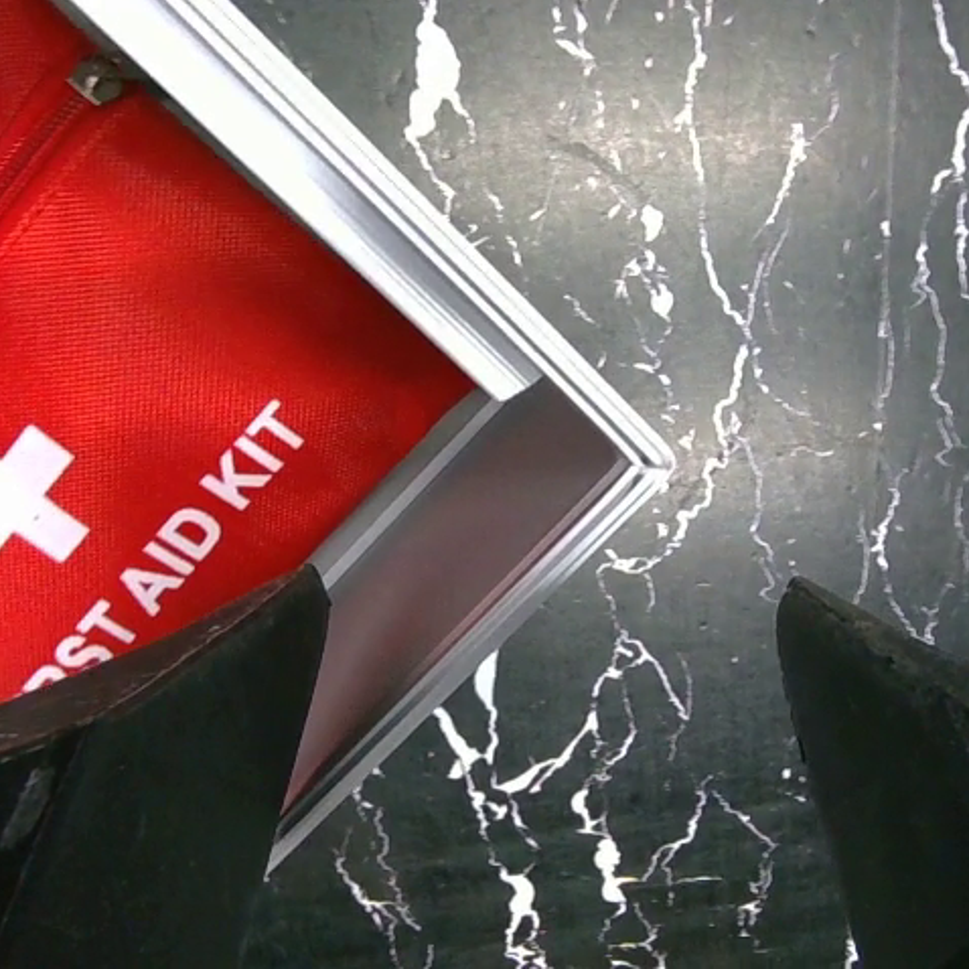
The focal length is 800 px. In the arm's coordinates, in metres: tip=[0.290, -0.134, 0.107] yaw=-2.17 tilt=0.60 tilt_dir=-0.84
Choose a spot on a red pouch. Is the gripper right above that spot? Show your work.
Red pouch: pixel (169, 390)
Where the gripper would land: (502, 465)
Offset right in the picture ≈ -0.082 m
Offset up in the picture ≈ 0.028 m
Picture right, in the arm's axes = (cos(yaw), sin(yaw)) = (cos(-2.17), sin(-2.17)) = (-0.564, -0.826)
Picture up, in the arm's axes = (-sin(yaw), cos(yaw)) = (0.826, -0.564)
Move = offset right · picture right + offset up · picture up = -0.082 · (-0.564, -0.826) + 0.028 · (0.826, -0.564) = (0.069, 0.052) m
New position = tip + move = (0.290, -0.134) + (0.069, 0.052) = (0.359, -0.082) m
Length of the move = √(0.069² + 0.052²) = 0.086 m
Lined up (within 0.02 m)? 0.086 ≥ 0.02, so no
